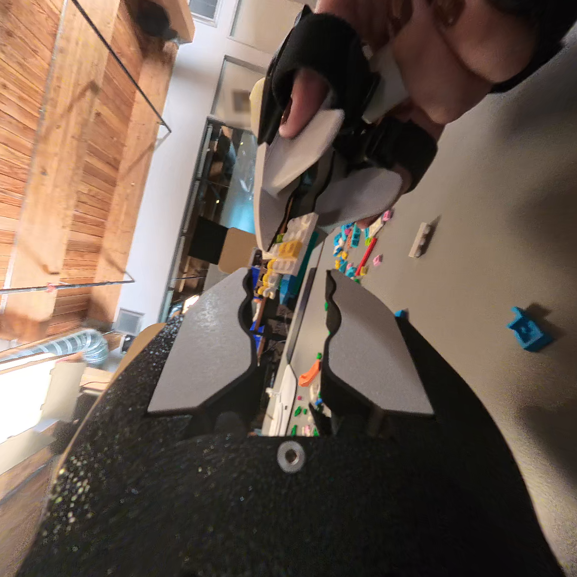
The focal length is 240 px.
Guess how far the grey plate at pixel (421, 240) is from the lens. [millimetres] Roughly 166 mm
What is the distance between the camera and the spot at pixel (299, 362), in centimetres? Roughly 48.1 cm
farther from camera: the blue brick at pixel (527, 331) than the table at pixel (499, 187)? No
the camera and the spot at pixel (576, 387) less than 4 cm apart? No
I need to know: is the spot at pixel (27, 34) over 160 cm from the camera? Yes
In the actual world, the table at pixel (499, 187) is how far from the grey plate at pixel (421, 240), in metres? Roughly 0.051 m
